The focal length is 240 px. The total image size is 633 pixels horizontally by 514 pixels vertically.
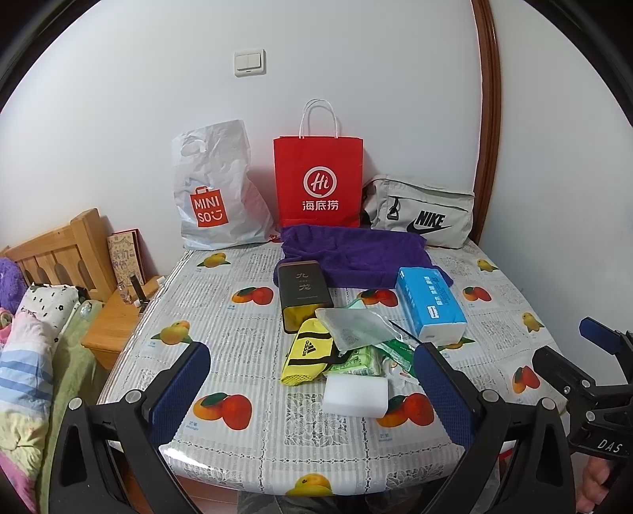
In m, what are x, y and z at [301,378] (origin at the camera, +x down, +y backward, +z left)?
(0.136, -0.298, 0.014)

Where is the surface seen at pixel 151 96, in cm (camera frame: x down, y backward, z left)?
(-56.7, -48.4, 51.2)

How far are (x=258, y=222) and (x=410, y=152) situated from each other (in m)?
0.531

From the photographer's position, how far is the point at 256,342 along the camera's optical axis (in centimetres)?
37.9

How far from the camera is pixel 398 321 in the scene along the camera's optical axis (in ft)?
1.368

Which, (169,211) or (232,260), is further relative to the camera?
(169,211)

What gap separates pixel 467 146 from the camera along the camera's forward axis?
0.650 m

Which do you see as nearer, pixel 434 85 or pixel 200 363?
pixel 200 363

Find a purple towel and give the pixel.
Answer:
[356, 251]

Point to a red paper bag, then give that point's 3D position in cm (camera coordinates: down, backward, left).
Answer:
(319, 182), at (-24.0, -60.0, -1.7)

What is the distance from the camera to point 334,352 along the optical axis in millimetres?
315

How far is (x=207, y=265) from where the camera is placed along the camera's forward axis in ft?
1.841

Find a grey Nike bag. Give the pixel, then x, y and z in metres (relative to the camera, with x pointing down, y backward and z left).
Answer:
(421, 211), at (-0.175, -0.610, -0.302)

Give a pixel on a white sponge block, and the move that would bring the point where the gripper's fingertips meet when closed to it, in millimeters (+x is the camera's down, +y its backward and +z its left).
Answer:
[355, 397], offset (116, -139, -53)

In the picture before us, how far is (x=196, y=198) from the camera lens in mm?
514

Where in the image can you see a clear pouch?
(356,326)

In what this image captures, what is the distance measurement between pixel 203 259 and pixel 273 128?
42.2 cm

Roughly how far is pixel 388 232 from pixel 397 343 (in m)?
0.394

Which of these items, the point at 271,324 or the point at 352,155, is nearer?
the point at 271,324

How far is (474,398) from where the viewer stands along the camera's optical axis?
0.063 m

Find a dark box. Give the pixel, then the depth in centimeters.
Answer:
(302,295), 38.1 centimeters

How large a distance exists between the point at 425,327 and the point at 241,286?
1.197ft

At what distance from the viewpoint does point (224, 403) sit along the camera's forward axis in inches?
11.22
